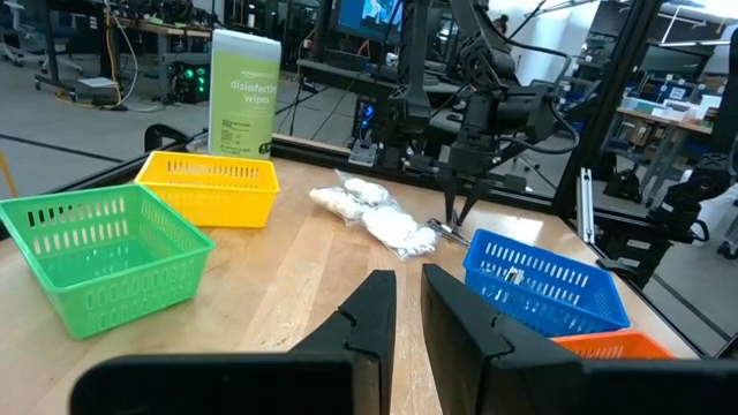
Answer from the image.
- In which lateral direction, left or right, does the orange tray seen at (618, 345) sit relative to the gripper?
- right
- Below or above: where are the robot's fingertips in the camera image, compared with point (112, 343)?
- above
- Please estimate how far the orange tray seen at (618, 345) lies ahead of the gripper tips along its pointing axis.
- approximately 6.4in
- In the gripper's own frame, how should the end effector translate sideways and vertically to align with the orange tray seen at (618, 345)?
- 7.9in right / 6.3in down
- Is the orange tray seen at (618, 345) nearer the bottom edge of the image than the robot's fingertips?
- yes
